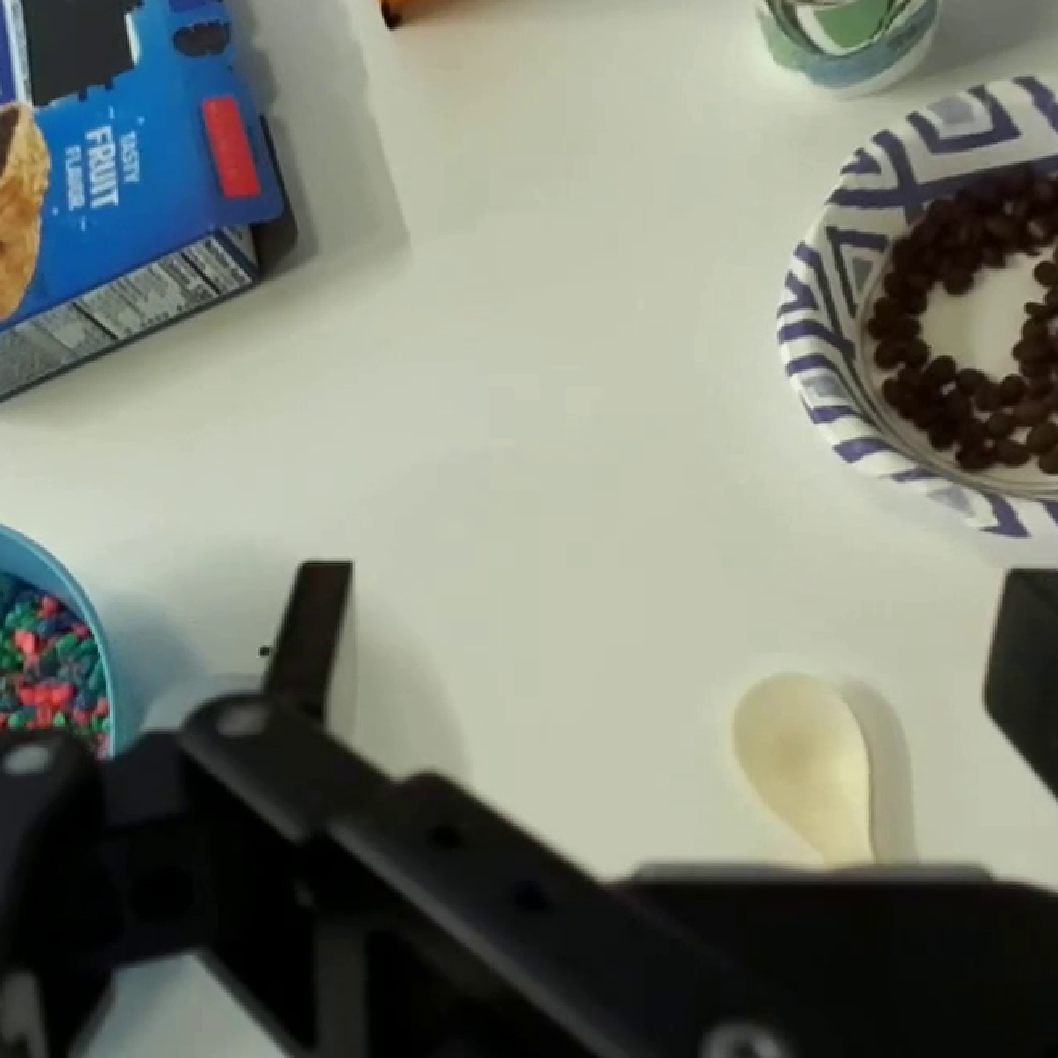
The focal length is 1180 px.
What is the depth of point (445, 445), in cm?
41.9
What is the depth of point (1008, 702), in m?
0.155
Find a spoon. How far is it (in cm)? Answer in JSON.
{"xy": [799, 741], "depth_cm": 34.5}
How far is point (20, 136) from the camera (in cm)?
47.8
